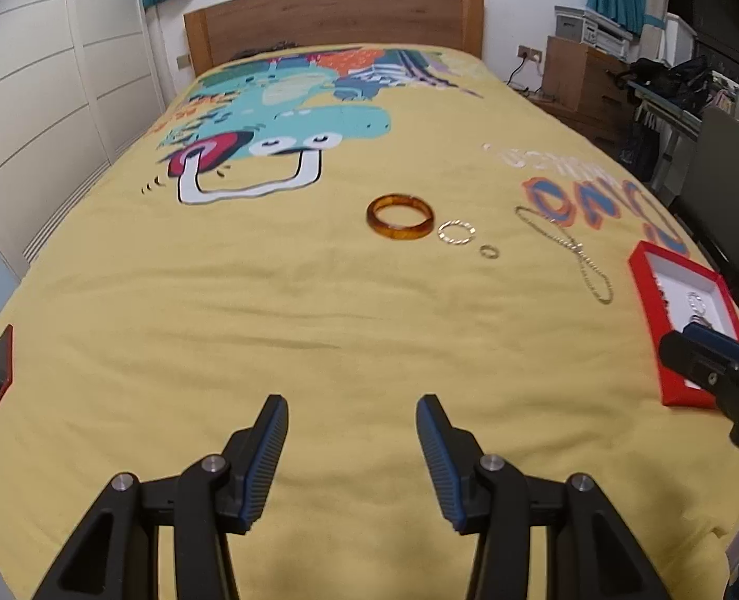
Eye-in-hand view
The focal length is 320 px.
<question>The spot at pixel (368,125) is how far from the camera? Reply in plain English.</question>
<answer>Looks like 22.4 inches.</answer>
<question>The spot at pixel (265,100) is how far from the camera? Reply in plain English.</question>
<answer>Looks like 31.2 inches.</answer>
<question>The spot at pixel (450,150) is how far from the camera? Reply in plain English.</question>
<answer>Looks like 19.0 inches.</answer>
